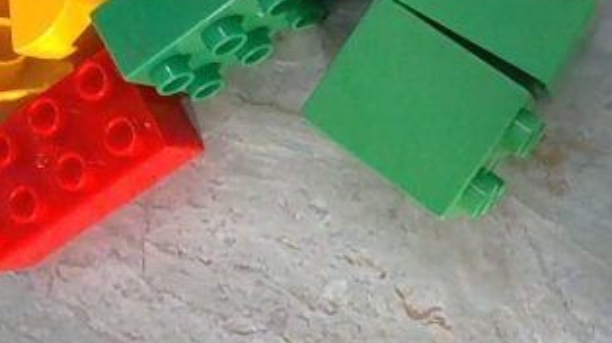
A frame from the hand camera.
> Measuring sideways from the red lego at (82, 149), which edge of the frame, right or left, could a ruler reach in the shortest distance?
left
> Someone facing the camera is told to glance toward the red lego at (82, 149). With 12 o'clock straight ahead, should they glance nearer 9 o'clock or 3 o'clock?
3 o'clock
